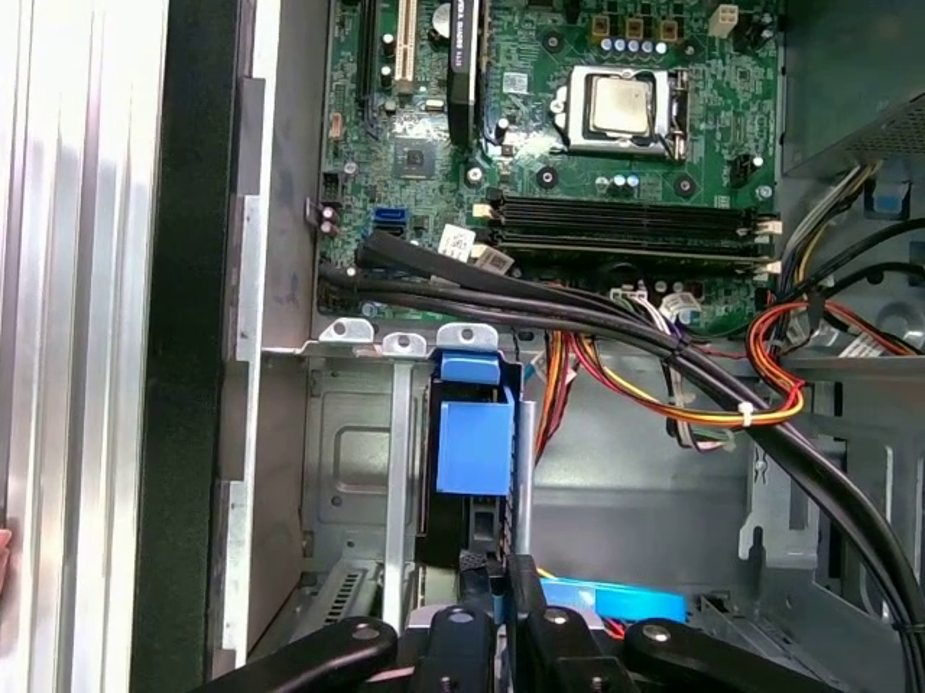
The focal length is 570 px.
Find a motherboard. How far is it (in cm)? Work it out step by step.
Location: (593, 137)
Endpoints: (324, 162), (775, 166)
Apparent size = √((775 - 324)² + (166 - 162)²) = 451 px
True size ≈ 24.5 cm
Distance from the camera = focal length · true size / apparent size = 570 · 24.5 / 451 = 31.0 cm
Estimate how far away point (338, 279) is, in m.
0.267
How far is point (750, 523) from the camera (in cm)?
26.1
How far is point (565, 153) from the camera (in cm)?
30.6
